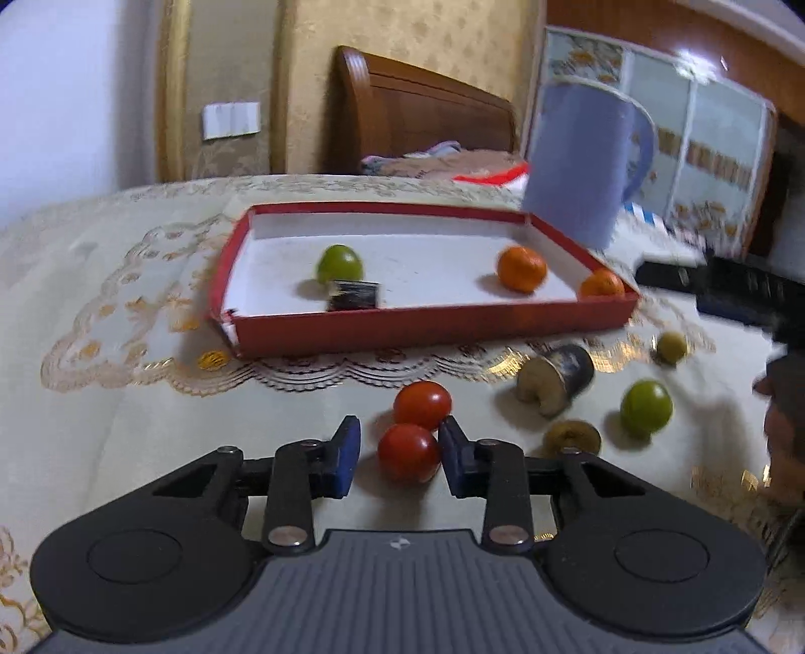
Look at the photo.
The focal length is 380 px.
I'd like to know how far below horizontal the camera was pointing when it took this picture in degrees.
34°
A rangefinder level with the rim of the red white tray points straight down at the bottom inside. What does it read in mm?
32 millimetres
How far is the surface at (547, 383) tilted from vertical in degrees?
1°
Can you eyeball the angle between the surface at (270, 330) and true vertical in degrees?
9°
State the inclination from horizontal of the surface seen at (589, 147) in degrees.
84°
